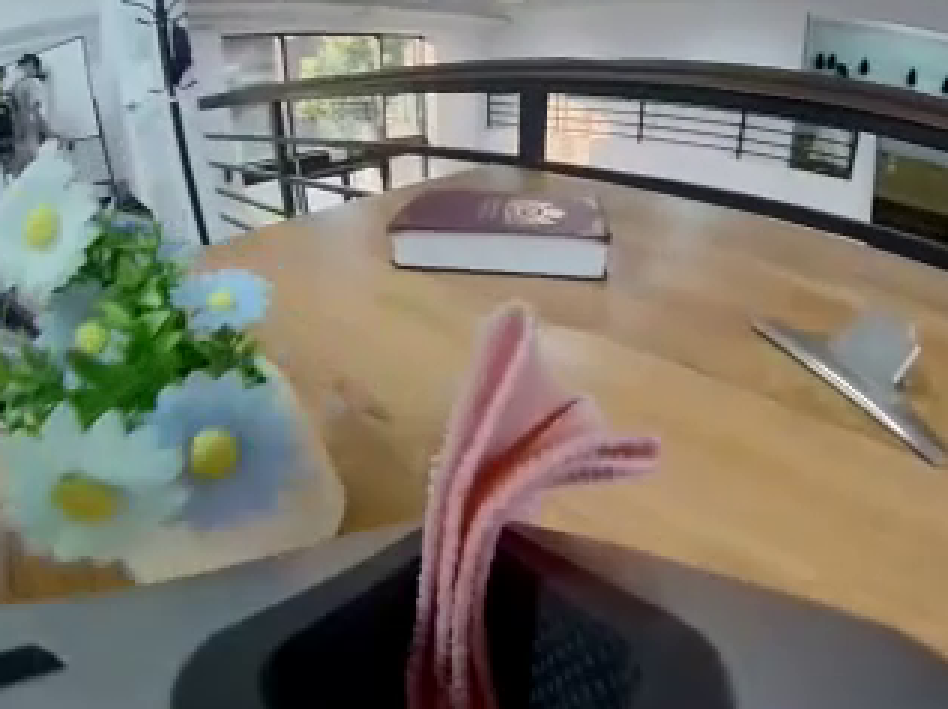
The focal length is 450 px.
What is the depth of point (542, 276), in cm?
43.8
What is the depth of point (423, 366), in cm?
31.3
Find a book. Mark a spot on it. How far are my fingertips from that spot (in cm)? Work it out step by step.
Where the fingertips would meet: at (445, 519), depth ≈ 10.7 cm
Book: at (447, 228), depth ≈ 43.3 cm
Forward = object depth - fingertip depth = 43.3 - 10.7 = 32.6 cm
Right of the fingertips ≈ -1.9 cm
Down from the fingertips ≈ -12.8 cm
Distance = √(forward² + right² + down²) = √(32.6² + (-1.9)² + (-12.8)²) = 35.1 cm
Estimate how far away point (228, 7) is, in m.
4.07
